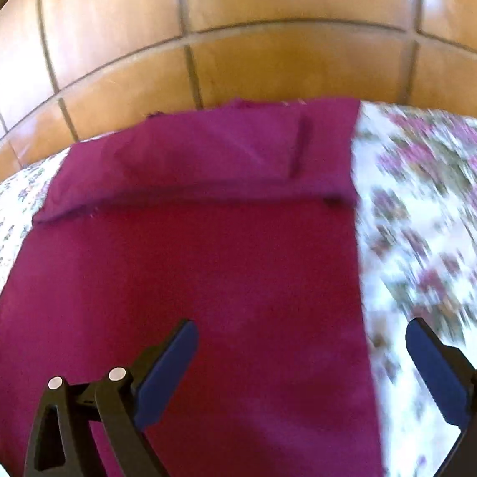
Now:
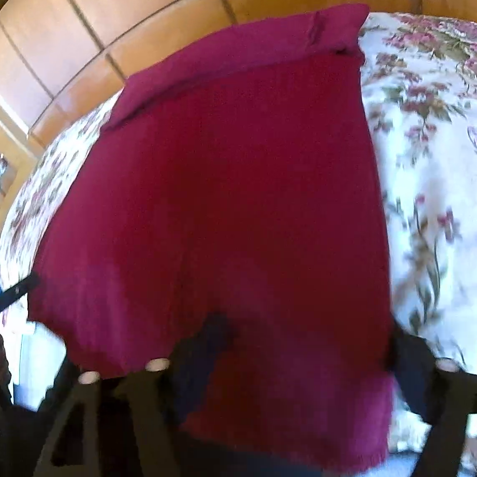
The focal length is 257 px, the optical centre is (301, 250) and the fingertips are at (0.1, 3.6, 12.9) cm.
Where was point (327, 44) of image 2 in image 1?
[316, 183]
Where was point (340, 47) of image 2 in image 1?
[332, 194]
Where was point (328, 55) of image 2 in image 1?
[315, 204]
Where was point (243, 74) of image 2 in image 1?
[205, 206]
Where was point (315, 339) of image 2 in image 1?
out of view
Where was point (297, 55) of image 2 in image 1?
[275, 192]
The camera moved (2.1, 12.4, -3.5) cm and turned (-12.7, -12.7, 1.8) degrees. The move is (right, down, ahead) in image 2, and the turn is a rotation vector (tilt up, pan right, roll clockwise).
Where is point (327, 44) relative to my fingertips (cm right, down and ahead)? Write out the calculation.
In image 1: (316, 183)
Lens distortion: too large to triangulate
Estimated depth ≈ 20.7 cm
Right of the camera ≈ 2.8 cm
Down from the camera ≈ -21.8 cm
Offset = (right, down, depth) - fingertips = (2.8, -21.8, 20.7) - (0.1, 3.6, 12.9) = (2.7, -25.4, 7.8) cm
If I closed now, would that point be between the fingertips? no
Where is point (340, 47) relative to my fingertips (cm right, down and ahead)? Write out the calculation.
In image 1: (332, 194)
Lens distortion: too large to triangulate
Estimated depth ≈ 20.2 cm
Right of the camera ≈ 4.0 cm
Down from the camera ≈ -20.8 cm
Offset = (right, down, depth) - fingertips = (4.0, -20.8, 20.2) - (0.1, 3.6, 12.9) = (3.9, -24.4, 7.3) cm
If I closed now, would that point be between the fingertips? no
